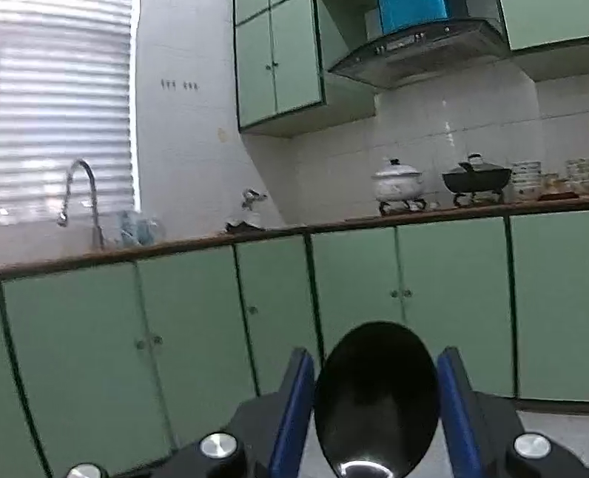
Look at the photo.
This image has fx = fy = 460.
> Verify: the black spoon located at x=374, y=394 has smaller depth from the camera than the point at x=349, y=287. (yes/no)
yes
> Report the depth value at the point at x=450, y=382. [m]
0.112 m
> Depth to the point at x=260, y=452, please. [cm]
9.2 cm
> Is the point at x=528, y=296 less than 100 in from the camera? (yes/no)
yes
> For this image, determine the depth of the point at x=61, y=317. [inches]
49.8 in
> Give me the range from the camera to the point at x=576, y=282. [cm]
129.0 cm
